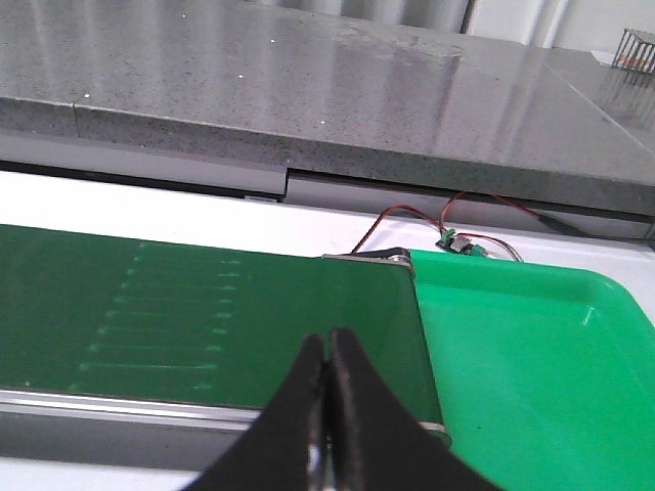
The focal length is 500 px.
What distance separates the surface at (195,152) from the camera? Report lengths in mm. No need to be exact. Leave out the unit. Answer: 563
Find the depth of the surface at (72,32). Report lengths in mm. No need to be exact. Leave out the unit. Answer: 725
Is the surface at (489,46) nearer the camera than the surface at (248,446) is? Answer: no
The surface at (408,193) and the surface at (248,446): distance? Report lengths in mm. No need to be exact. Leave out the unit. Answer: 548
